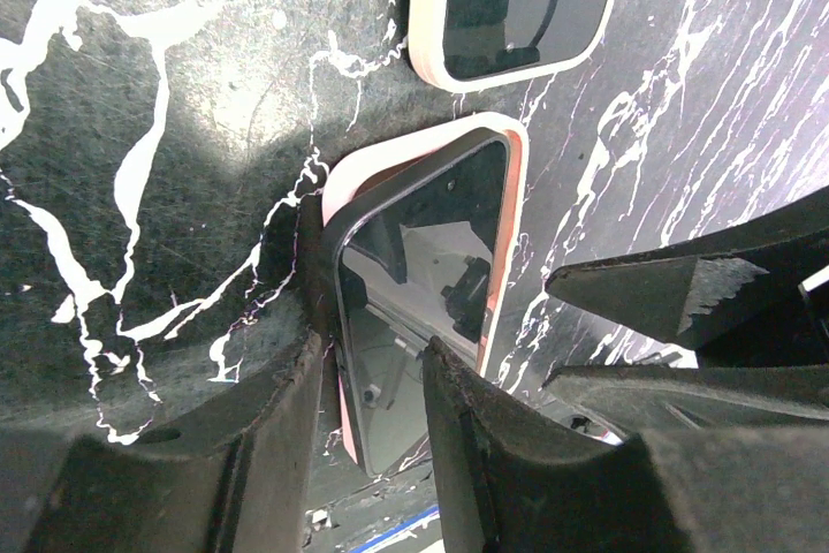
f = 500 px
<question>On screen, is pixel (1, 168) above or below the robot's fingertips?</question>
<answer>Above</answer>
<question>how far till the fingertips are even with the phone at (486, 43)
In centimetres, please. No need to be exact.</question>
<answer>5 cm</answer>
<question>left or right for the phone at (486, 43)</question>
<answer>Right</answer>
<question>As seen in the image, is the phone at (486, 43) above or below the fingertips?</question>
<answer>Above</answer>
